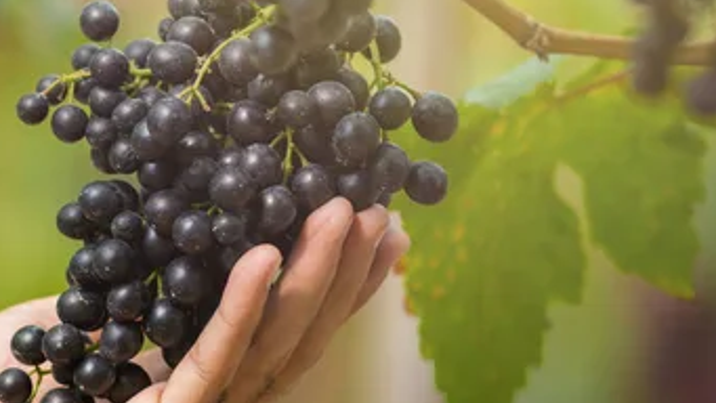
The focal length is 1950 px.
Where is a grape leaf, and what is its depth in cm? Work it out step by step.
Location: (538, 231)
Edges: (437, 387), (630, 97)
Apparent span = sqrt((630 - 437)^2 + (387 - 97)^2) = 348 px
Actual span: about 11.7 cm
Depth = focal length * actual span / apparent span = 1950 * 11.7 / 348 = 65.6 cm
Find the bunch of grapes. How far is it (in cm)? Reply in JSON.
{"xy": [200, 177], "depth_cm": 56.4}
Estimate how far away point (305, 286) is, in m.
0.559
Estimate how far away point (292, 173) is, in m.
0.567
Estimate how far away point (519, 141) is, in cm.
65.2
